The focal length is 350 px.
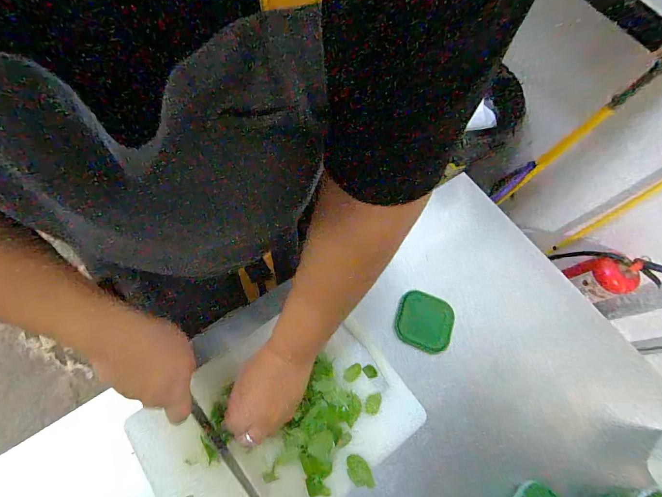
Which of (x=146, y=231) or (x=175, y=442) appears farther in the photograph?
(x=175, y=442)

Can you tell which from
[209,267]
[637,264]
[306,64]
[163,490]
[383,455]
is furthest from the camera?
[637,264]

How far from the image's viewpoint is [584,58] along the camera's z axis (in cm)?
99.2

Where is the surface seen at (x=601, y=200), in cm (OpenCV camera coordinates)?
(89.9, -16.3, 125.1)

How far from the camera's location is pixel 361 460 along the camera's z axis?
476mm

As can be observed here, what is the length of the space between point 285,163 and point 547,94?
1102mm

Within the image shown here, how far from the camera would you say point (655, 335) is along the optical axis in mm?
1225

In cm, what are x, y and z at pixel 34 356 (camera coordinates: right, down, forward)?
(-94.5, 34.3, 106.8)

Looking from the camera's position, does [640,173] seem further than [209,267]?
Yes

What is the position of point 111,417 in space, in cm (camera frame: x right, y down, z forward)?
(-29.4, 22.4, 45.5)

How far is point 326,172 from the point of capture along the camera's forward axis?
0.319 m

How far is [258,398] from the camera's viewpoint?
0.418 metres

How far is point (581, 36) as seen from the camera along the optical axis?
98.5cm

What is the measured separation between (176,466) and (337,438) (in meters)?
0.206

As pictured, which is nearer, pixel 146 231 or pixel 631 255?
pixel 146 231

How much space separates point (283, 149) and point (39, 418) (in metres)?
1.224

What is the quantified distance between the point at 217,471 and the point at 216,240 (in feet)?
1.002

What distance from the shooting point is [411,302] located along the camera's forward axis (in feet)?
1.923

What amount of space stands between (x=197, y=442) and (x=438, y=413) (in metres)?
0.335

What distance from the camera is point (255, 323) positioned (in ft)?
1.381

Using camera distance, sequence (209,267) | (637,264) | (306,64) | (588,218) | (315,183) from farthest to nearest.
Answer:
(588,218), (637,264), (209,267), (315,183), (306,64)

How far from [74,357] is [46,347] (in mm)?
88

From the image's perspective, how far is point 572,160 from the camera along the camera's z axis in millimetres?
1341
